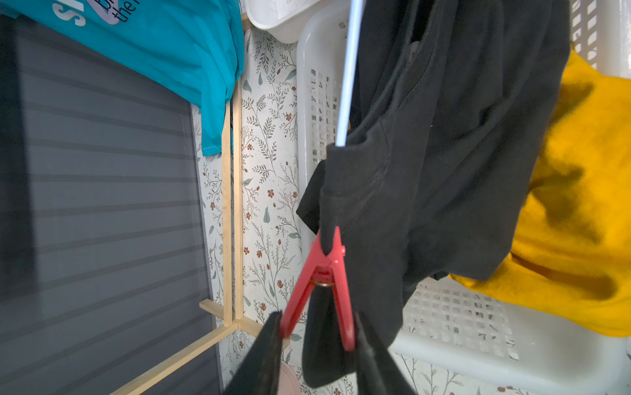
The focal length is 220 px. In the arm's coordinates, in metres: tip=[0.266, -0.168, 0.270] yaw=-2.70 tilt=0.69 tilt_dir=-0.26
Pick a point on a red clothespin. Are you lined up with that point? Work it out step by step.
Red clothespin: pixel (324, 273)
Spot straight below the gripper: (354, 285)
Error right in the image ≈ 0.004 m
Error up in the image ≈ 0.019 m
Image right, in the arm's axes = (cos(yaw), sin(yaw)) = (cos(-2.70), sin(-2.70)) = (-0.904, -0.427)
Image up, in the arm's axes = (-sin(yaw), cos(yaw)) = (0.427, -0.904)
Move = error right × image right + error up × image up = 0.004 × (-0.904, -0.427) + 0.019 × (0.427, -0.904) = (0.004, -0.019) m
Target = tip + move = (0.266, -0.168) + (0.004, -0.019) = (0.270, -0.187) m
Distance to move = √(0.004² + (-0.019)²) = 0.019 m
Lined up (within 0.02 m)? 0.019 < 0.02, so yes
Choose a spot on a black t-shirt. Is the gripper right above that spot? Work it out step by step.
Black t-shirt: pixel (444, 154)
Spot straight below the gripper: (354, 285)
Error right in the image ≈ 0.041 m
Error up in the image ≈ 0.078 m
Image right, in the arm's axes = (cos(yaw), sin(yaw)) = (cos(-2.70), sin(-2.70)) = (-0.904, -0.427)
Image up, in the arm's axes = (-sin(yaw), cos(yaw)) = (0.427, -0.904)
Move = error right × image right + error up × image up = 0.041 × (-0.904, -0.427) + 0.078 × (0.427, -0.904) = (-0.004, -0.088) m
Target = tip + move = (0.266, -0.168) + (-0.004, -0.088) = (0.262, -0.256) m
Distance to move = √((-0.004)² + (-0.088)²) = 0.088 m
Lined up (within 0.02 m)? 0.088 ≥ 0.02, so no
